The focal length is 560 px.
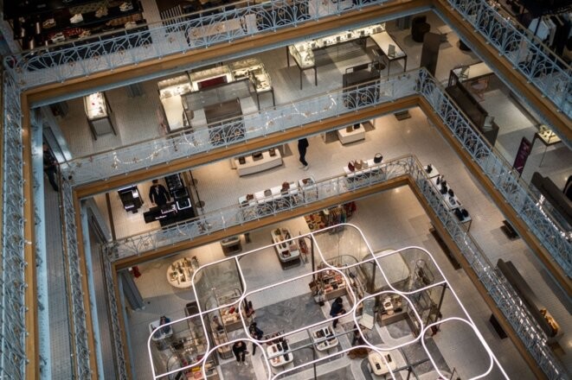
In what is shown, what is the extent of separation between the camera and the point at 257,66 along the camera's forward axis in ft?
49.3

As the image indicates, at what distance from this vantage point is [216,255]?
16.6m

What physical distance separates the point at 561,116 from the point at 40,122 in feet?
33.3

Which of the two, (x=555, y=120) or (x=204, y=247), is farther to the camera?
(x=204, y=247)

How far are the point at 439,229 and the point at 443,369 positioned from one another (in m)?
3.50

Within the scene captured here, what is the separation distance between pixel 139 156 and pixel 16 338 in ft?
22.7

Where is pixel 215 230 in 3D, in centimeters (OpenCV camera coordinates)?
(-189, 107, 1481)

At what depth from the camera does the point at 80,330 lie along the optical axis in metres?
9.54

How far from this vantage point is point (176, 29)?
499 inches

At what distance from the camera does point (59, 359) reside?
9.47 meters

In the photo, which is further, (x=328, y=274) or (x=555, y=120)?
(x=328, y=274)

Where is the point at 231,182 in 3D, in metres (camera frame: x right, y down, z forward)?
(-1.61, -0.22, 16.44)

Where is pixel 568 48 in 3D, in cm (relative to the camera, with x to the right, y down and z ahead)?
(552, -276, 1085)

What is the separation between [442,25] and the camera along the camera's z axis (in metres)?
17.3

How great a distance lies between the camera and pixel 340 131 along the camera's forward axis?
56.1ft

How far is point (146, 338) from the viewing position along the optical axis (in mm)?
15164

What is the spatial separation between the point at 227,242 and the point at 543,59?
9.66 metres

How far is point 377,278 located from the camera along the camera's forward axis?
15.4 metres

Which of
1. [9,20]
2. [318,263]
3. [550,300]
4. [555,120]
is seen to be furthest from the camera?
[318,263]

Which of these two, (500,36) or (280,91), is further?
(280,91)

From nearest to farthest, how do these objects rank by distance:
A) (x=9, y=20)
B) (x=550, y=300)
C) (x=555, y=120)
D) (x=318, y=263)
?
(x=555, y=120) < (x=9, y=20) < (x=550, y=300) < (x=318, y=263)

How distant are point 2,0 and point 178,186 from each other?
616cm

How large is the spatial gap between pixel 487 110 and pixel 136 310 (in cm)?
1096
